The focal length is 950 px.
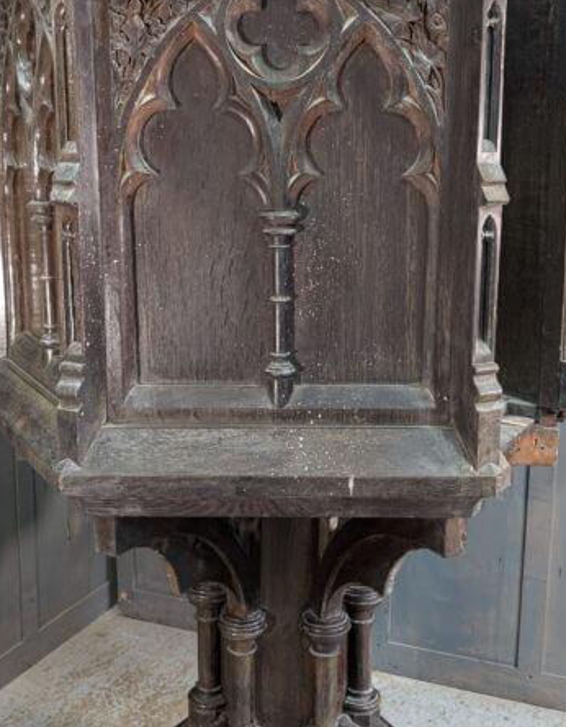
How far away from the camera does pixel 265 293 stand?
1.29 meters

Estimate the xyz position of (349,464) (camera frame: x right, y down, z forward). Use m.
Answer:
(0.09, 0.13, 1.22)

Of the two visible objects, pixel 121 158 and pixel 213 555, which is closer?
pixel 121 158

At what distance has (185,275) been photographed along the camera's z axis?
4.23ft

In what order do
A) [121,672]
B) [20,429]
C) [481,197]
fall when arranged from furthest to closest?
[121,672] > [20,429] > [481,197]

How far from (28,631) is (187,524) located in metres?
1.28

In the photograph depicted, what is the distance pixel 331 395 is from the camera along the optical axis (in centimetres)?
130

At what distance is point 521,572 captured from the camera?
2.39 metres

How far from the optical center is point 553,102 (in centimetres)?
147

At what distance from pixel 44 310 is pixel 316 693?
810 millimetres

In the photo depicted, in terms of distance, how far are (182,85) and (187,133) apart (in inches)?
2.4

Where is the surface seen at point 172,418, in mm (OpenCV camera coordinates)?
(-150, 75, 1294)

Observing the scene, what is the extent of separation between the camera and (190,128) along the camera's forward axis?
1.26 metres

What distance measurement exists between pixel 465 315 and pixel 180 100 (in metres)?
0.47

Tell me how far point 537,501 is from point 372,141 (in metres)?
1.36

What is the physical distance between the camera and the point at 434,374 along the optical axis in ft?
4.23

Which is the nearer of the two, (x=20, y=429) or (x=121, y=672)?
(x=20, y=429)

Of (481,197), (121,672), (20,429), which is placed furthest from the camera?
(121,672)

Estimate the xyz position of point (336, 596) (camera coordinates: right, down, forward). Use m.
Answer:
(0.09, 0.40, 1.63)

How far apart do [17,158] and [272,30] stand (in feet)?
1.68

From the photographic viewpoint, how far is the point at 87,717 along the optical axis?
232 centimetres

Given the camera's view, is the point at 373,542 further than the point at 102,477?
Yes

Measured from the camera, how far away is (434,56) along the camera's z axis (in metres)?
1.21
